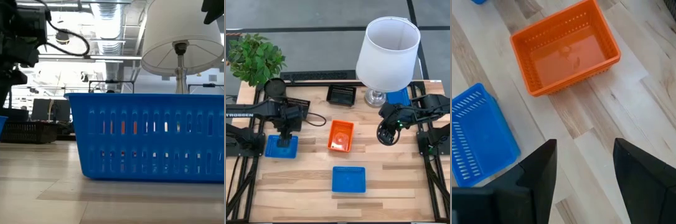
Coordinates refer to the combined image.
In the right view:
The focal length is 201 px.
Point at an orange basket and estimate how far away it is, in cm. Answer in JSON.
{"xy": [567, 46], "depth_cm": 38.7}
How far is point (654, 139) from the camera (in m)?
0.339
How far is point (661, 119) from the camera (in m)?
0.341
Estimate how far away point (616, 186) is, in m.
0.341
